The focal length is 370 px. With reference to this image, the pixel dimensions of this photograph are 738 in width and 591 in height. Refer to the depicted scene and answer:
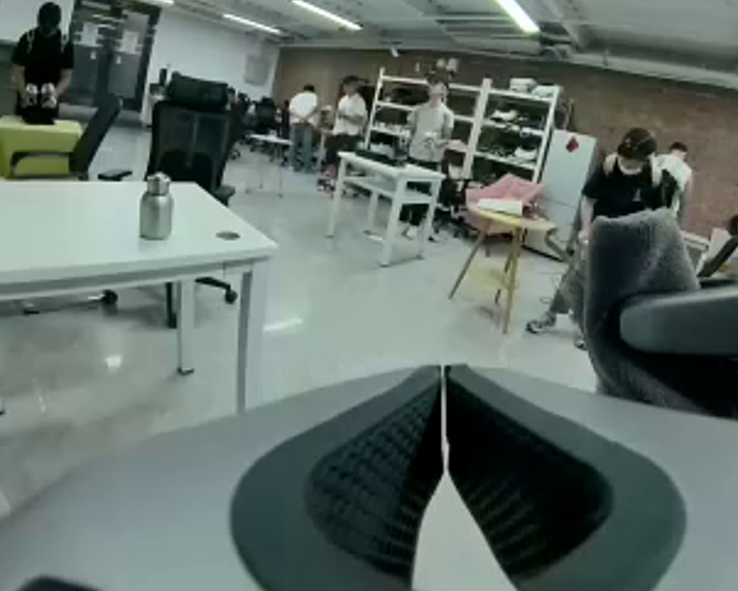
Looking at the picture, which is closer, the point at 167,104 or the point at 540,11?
the point at 167,104

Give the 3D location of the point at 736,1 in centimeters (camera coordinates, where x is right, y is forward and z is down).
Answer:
(305.7, 148.5, -227.2)

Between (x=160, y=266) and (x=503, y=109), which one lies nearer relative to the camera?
(x=160, y=266)

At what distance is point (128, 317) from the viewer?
1761 mm

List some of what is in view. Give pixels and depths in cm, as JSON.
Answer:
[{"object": "container", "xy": [160, 204], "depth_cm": 77.6}]

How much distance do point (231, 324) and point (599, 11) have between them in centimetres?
439.8

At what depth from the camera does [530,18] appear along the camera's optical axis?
272.9cm

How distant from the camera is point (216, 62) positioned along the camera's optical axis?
5314mm

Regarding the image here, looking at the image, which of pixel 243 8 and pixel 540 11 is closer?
pixel 540 11

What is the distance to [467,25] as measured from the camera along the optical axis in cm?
384.5

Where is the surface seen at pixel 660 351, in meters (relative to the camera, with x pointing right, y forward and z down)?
(0.125, 0.137, 0.032)

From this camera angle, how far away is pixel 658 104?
10.204 ft

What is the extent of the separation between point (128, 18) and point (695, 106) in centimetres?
852.1

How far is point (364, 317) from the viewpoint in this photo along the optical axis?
2.273 meters

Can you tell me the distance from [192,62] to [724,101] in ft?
25.539

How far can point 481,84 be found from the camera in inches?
173.28

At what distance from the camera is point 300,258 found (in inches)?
113.54

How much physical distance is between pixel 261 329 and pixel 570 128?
4.490 m
